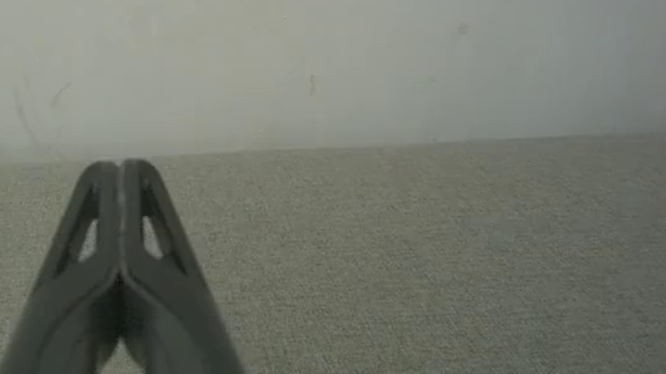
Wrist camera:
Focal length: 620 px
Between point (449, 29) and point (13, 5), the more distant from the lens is point (449, 29).
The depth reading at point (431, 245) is 13.4 inches.
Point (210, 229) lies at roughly 13.5 inches from the camera.
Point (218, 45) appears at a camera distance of 20.4 inches.
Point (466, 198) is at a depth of 14.8 inches.
